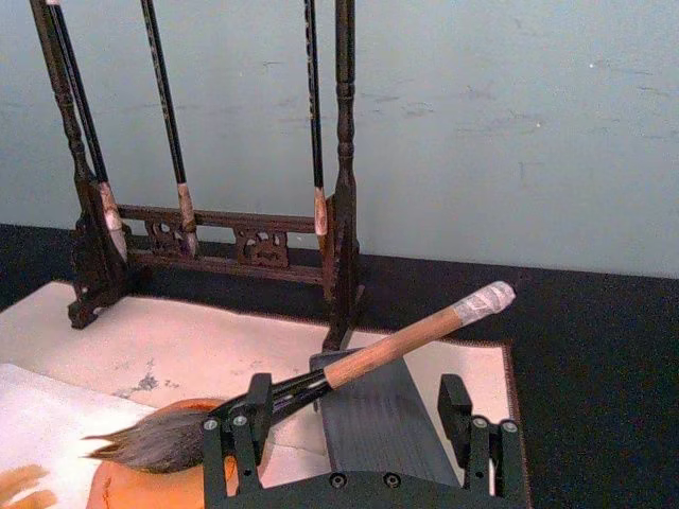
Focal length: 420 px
**Taking depth into account, what's the distance between the brush at pixel <393, 344> and point <67, 444>, in cm?**
23.3

**Find the distance between the brush at pixel <393, 344> and the camera. (in cm)**
23.6

**Which is the closer of the two, point <509, 410> or point <654, 285>?**
point <509, 410>

